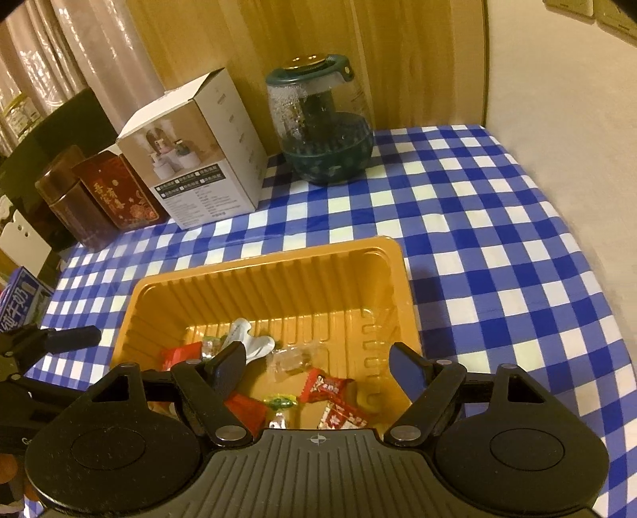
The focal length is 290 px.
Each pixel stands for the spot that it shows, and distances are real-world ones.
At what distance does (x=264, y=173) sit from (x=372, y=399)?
0.367m

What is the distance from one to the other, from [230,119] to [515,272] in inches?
15.12

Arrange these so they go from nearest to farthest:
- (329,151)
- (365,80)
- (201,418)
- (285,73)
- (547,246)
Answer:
1. (201,418)
2. (547,246)
3. (285,73)
4. (329,151)
5. (365,80)

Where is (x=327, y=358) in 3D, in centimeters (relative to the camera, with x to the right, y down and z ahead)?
(0.8, 7.3, 25.7)

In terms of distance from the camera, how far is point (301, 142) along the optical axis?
33.6cm

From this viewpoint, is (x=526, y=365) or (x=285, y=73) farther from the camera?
(x=285, y=73)

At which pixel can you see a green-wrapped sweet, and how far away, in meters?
[282, 400], 0.231 meters

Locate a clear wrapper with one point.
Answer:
[294,358]

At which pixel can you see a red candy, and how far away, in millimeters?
(326, 386), 223 millimeters

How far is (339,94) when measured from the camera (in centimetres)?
29.6

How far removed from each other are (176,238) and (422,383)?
1.373 feet

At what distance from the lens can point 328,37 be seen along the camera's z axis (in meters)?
0.318

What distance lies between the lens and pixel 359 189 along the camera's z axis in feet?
1.239

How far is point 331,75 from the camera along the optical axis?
0.902 ft

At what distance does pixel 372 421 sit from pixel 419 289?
13.0 centimetres

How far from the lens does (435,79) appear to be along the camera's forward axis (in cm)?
36.6

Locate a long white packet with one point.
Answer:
[254, 341]

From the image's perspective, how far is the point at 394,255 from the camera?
223 mm

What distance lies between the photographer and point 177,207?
0.389 meters

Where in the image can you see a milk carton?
(20, 302)

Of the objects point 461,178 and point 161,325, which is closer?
point 161,325

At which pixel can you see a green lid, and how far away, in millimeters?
(292, 74), 282 millimeters

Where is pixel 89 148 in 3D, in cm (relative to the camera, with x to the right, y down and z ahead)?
(-65.0, -36.1, 60.0)
